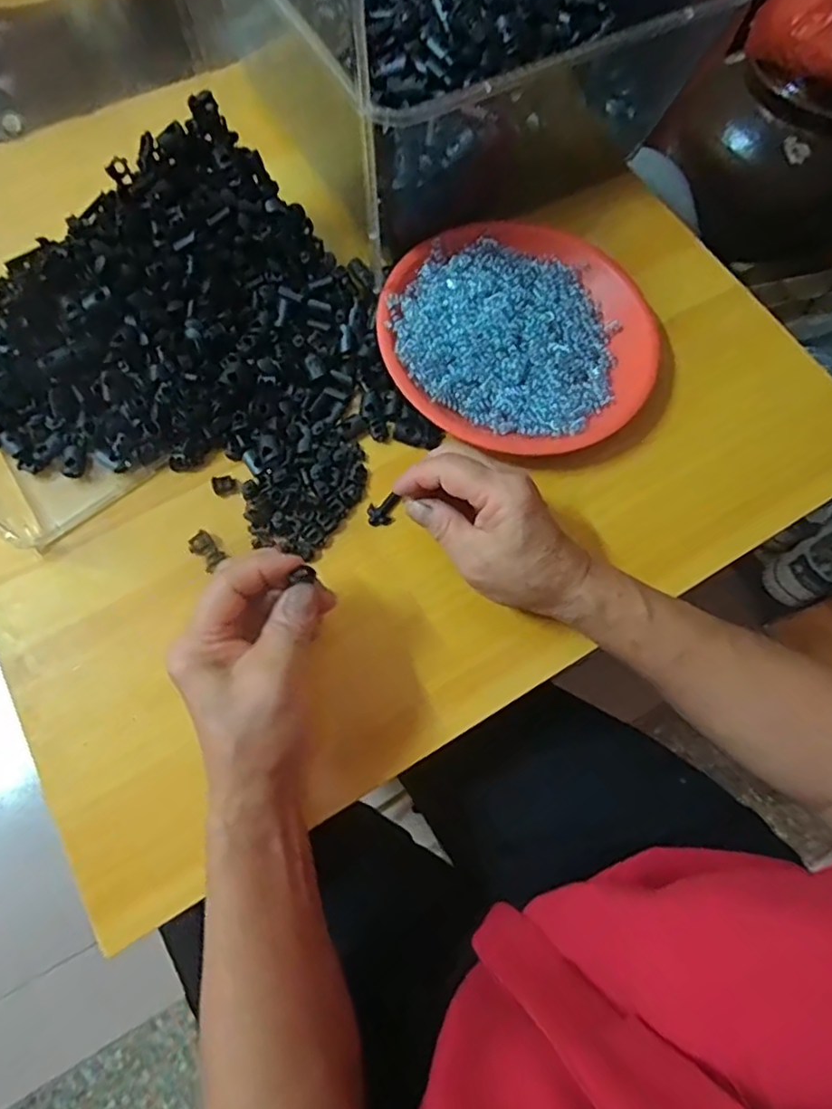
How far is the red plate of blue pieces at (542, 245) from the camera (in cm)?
43.8
